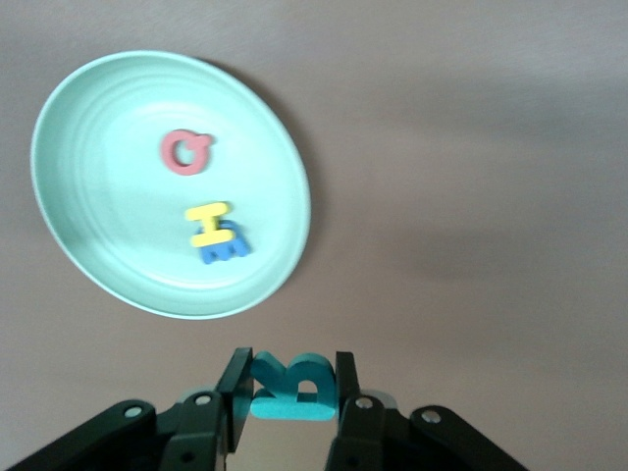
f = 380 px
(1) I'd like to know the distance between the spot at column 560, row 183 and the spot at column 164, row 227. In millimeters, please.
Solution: 300 mm
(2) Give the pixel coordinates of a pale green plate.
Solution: column 88, row 245
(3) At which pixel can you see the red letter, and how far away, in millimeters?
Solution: column 183, row 151, 275 mm
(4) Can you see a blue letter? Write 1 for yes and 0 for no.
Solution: 1
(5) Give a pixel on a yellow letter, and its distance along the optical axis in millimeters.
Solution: column 209, row 224, 284 mm
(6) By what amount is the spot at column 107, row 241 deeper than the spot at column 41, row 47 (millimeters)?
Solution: 51 mm
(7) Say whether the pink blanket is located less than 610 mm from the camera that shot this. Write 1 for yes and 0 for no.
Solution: Not in this picture
